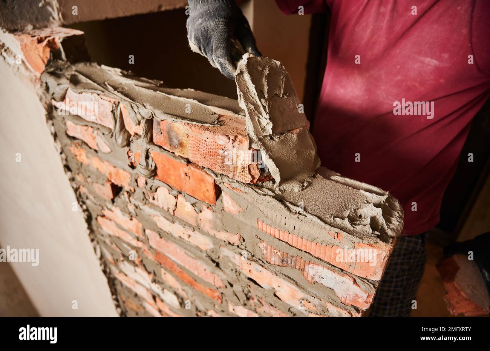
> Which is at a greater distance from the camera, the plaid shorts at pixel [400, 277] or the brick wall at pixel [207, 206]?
The plaid shorts is more distant.
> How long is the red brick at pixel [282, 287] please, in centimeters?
It comes to about 23.1cm.
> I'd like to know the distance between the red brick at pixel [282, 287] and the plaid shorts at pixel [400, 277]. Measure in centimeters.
40.7cm or so.
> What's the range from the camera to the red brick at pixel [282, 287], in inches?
Somewhere near 21.7in.
